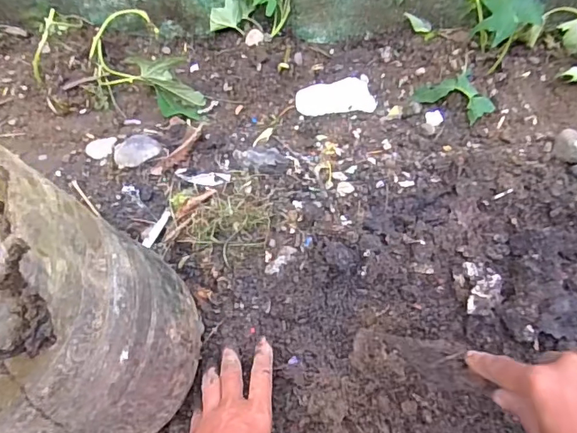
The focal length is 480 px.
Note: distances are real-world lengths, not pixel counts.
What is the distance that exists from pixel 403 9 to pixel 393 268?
0.423 m

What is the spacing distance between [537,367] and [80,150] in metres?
0.613

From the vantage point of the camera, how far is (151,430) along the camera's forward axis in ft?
1.367

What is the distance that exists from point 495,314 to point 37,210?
0.446 m

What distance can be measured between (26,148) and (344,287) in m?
0.494

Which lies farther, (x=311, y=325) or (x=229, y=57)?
(x=229, y=57)

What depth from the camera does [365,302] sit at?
52.4 cm

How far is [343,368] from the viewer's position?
19.09 inches

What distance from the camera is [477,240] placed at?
0.558 meters

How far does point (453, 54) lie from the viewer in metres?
0.682

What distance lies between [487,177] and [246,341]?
13.77 inches

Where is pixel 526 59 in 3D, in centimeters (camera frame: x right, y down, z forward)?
(37.8, -24.8, 74.1)

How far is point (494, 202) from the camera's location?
57.1 centimetres

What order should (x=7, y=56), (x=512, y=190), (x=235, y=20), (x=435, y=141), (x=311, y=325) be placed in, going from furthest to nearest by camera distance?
(x=7, y=56)
(x=235, y=20)
(x=435, y=141)
(x=512, y=190)
(x=311, y=325)

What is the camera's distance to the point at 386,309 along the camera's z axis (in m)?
0.531

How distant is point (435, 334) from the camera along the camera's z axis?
51.8 centimetres

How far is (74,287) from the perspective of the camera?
0.282 m

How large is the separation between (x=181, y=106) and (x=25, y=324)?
0.519 meters

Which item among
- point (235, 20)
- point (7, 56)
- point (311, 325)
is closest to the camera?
point (311, 325)

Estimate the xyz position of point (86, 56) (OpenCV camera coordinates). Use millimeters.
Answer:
(-306, -244, 737)

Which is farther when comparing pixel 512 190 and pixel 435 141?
pixel 435 141

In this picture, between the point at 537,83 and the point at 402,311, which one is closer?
the point at 402,311

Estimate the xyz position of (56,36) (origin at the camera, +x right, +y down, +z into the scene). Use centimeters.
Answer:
(-35.5, -27.6, 74.4)
